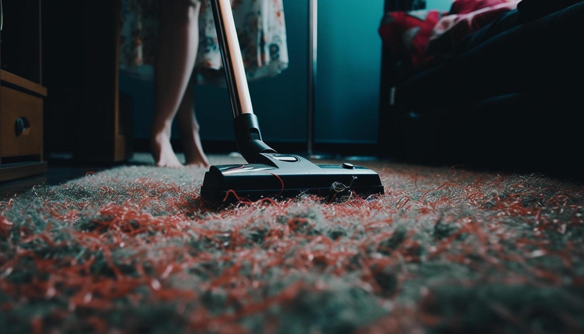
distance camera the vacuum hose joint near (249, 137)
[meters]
Around 0.775 m
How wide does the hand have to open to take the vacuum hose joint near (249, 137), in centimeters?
Around 4.5 cm
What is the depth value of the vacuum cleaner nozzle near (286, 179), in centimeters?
Around 65.0 cm
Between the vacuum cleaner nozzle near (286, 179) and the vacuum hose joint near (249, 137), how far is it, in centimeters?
Around 15.5 cm
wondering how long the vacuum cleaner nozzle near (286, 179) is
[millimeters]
Around 247 mm
